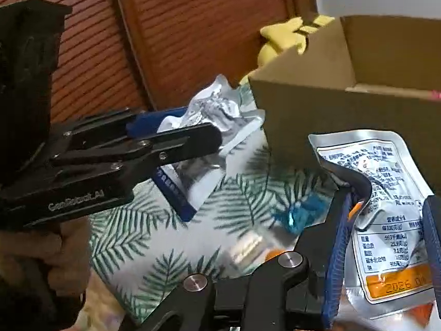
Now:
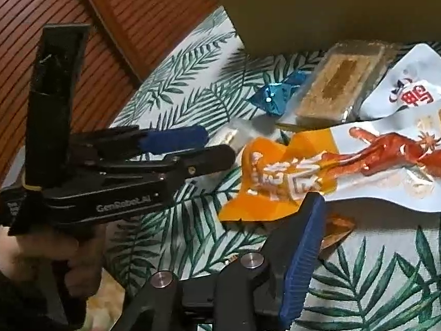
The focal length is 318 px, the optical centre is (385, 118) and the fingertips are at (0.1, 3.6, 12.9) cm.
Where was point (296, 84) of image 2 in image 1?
[313, 210]
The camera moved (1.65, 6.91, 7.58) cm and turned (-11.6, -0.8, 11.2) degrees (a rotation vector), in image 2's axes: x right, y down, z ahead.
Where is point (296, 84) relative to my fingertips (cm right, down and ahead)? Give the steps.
In image 1: (313, 210)
Lens distortion: too large to triangulate
Depth by eye ≈ 24.9 cm
Right of the camera ≈ -7.2 cm
Down from the camera ≈ -2.7 cm
Offset = (right, down, depth) − fingertips = (-7.2, -2.7, 24.9) − (0.1, 3.6, 12.9) = (-7.3, -6.3, 12.0) cm
Between the fingers? no
